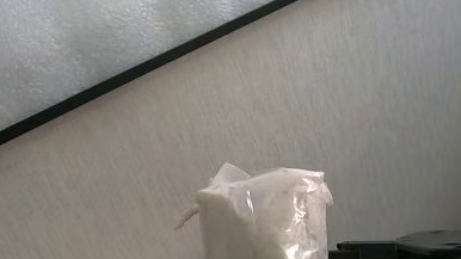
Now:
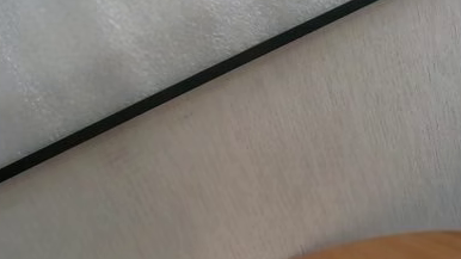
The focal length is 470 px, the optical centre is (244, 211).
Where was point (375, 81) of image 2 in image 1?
[201, 123]
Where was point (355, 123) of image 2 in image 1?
[187, 163]
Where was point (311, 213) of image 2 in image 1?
[153, 252]
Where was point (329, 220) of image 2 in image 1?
[172, 257]
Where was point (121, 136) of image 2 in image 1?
out of view
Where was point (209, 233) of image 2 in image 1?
out of view
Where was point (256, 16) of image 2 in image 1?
[73, 66]
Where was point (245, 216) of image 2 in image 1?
out of view
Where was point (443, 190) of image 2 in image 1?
hidden
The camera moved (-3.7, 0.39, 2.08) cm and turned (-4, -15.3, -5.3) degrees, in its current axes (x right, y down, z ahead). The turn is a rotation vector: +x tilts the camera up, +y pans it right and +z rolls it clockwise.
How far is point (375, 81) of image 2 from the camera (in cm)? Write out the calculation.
Same point in image 1: (201, 123)
Lens distortion: small
With the camera's turn undone = (201, 123) rotated by (4, 15.3, 5.3) degrees = (338, 89)
Parallax in x = 338 − 375 = -37 px
Pixels from centre = 338 − 244 = 94 px
Depth = (focal length × move right − pixels from centre × move ahead) / parallax = (470 × (-3.7) − 94 × 2.08) / (-37) = (-1739 − 195.52) / (-37) = -1934.52 / (-37) = 52.3 cm
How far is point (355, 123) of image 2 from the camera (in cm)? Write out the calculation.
Same point in image 1: (187, 163)
Lens distortion: small
With the camera's turn undone = (187, 163) rotated by (4, 15.3, 5.3) degrees = (320, 130)
Parallax in x = 320 − 355 = -35 px
Pixels from centre = 320 − 244 = 76 px
Depth = (focal length × move right − pixels from centre × move ahead) / parallax = (470 × (-3.7) − 76 × 2.08) / (-35) = (-1739 − 158.08) / (-35) = -1897.08 / (-35) = 54.2 cm
